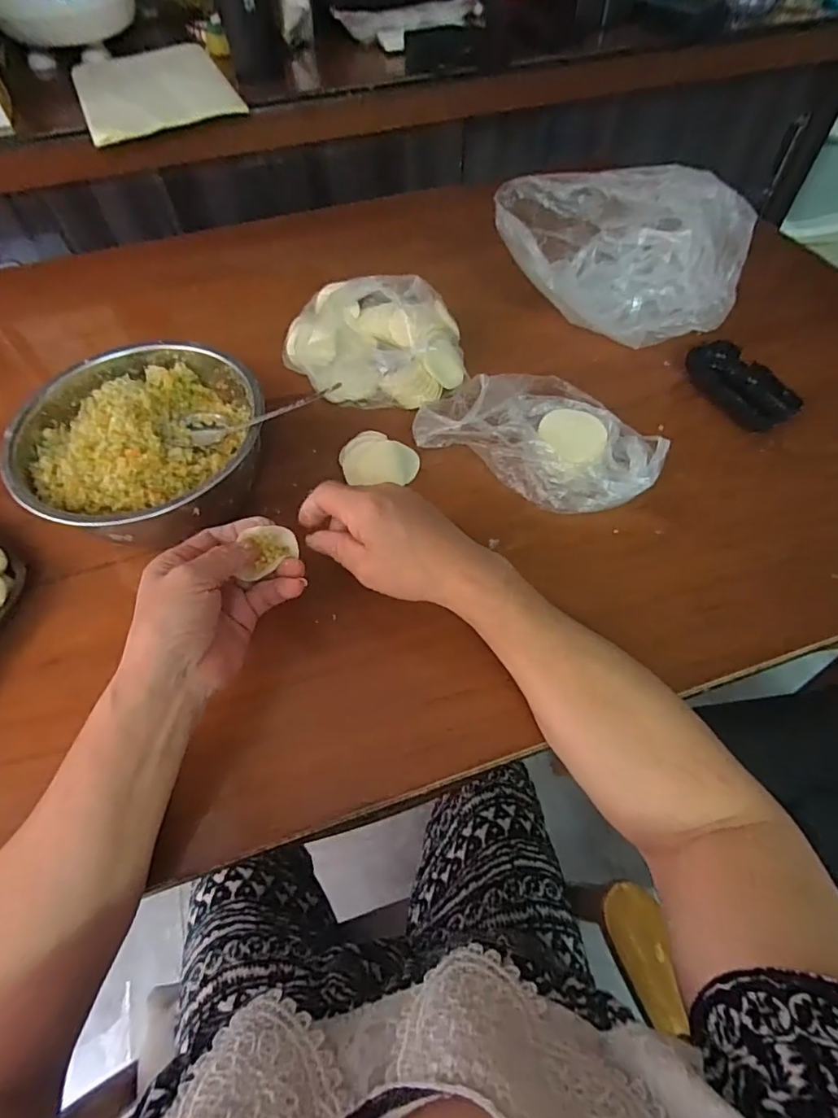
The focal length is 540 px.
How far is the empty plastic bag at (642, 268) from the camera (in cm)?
53.0
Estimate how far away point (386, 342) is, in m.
0.50
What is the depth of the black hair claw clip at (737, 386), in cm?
51.7
